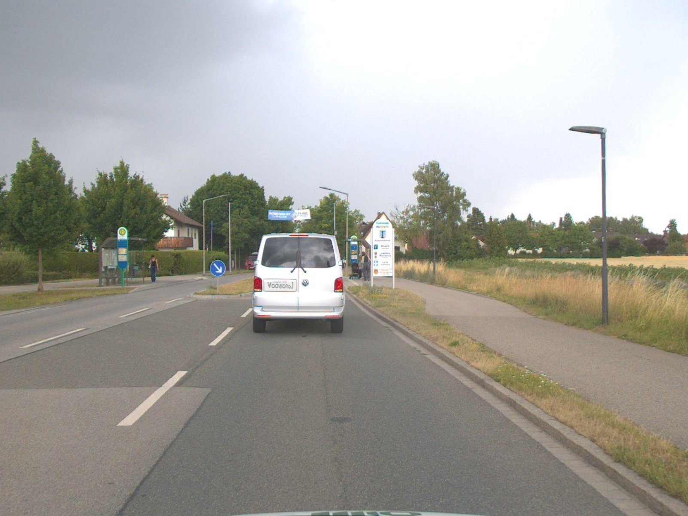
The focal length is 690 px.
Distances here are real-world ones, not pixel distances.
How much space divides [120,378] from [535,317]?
12617 millimetres

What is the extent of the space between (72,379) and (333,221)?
67.4 m

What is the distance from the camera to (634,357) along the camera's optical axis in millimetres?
10909

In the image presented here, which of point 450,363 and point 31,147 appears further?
point 31,147

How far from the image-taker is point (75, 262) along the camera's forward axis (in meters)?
55.8

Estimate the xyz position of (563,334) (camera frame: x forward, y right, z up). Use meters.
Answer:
(14.10, 4.42, -1.47)

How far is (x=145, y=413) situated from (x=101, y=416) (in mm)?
411

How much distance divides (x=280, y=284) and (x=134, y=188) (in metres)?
32.7

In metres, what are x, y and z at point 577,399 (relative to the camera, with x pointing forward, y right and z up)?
(7.08, 2.36, -1.37)

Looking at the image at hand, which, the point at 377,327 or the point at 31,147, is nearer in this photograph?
the point at 377,327

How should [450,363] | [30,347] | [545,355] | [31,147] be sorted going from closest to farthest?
[450,363] < [545,355] < [30,347] < [31,147]

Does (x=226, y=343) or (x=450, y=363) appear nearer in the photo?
(x=450, y=363)

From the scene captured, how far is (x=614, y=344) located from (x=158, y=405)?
342 inches

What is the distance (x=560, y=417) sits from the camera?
21.1 ft

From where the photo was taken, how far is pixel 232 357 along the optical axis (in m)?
10.6

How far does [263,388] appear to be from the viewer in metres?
8.16

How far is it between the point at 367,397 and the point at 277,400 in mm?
986

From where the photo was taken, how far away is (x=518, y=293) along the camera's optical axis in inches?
961

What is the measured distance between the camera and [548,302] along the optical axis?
66.1ft

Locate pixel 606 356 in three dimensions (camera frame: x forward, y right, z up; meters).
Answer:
(11.02, 4.13, -1.47)

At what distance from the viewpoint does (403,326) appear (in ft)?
48.3

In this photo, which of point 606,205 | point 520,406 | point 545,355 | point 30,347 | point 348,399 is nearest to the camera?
point 520,406

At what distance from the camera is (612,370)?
970 centimetres
